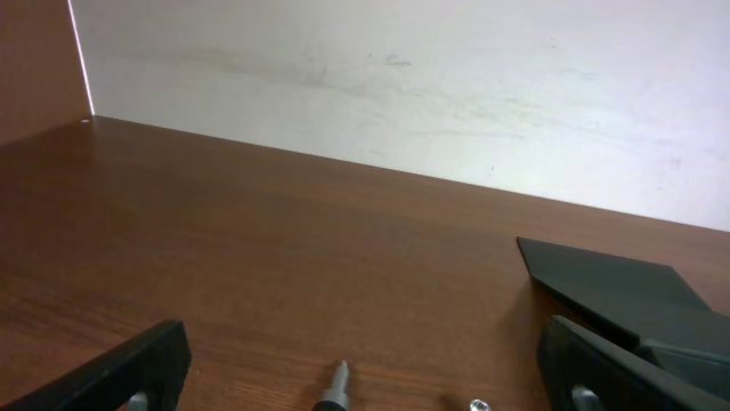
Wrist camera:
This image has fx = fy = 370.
The screwdriver at (333, 393), left of the hand or right of it?
Left
In the wrist cam view, is the screwdriver at (333, 393) up or down from where the gripper points, and by how much? Give it in m.
0.146 meters down
How far does the TCP still need to travel forward to reach the level of the screwdriver at (333, 393)? Give it in m.
0.094 meters
